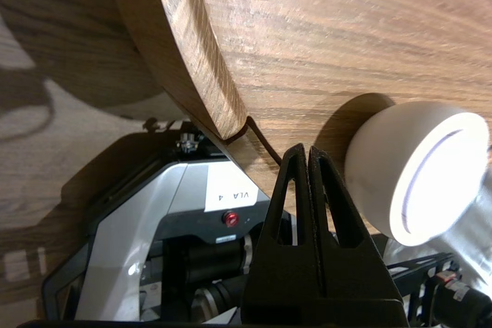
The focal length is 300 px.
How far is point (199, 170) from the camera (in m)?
0.524
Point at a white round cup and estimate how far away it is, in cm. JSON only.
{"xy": [416, 156], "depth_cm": 14.3}
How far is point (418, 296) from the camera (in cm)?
58.4
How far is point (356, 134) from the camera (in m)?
0.176
